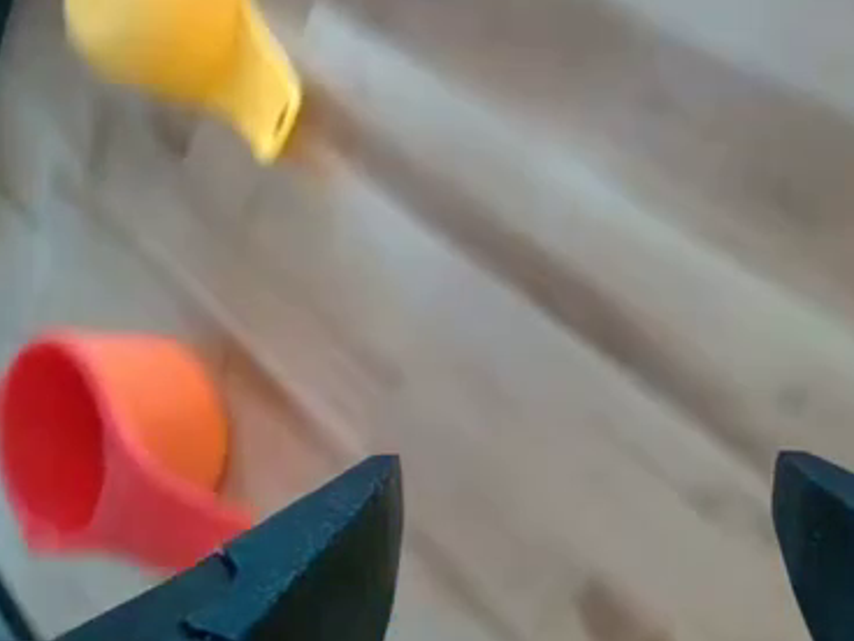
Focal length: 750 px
To get the orange cup at (110,419) to the horizontal middle of the wrist-camera image, which way does it need to be moved sideways?
right
Work out the camera-relative left/right, up/down and forward/back move that takes the yellow cup at (168,29) to the spot where the orange cup at (110,419) is.
left by 0.7 cm, down by 14.7 cm, back by 2.7 cm
Would a finger opening of 20 cm be wide enough for the orange cup at (110,419)? (yes/no)
yes
